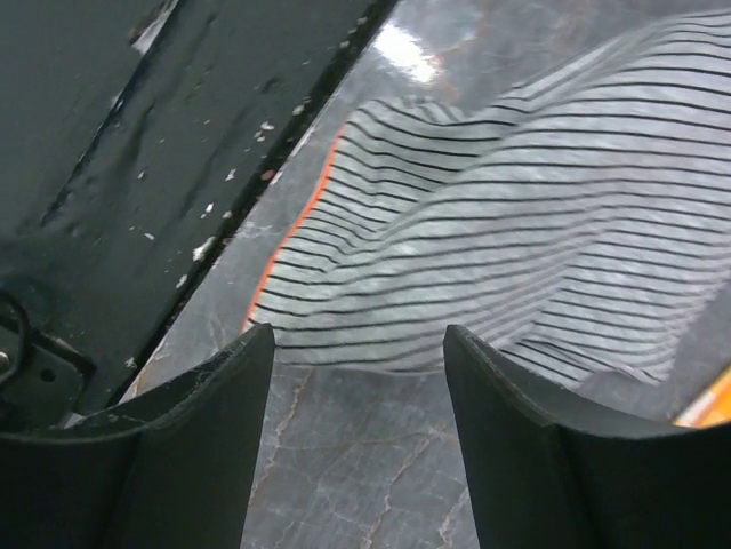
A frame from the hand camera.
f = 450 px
Question: Is the orange-trimmed hem located at 313,200 left or right of the robot hand?
Answer: Left

Question: How far off is the striped garment located at 554,222 from the hand's fingertips? Write numbers in words.
Answer: Ninety-six millimetres

Question: Forward gap along the tool axis between gripper tips and the orange-trimmed hem located at 313,200? Write numbers in words.
Answer: Seventy-one millimetres

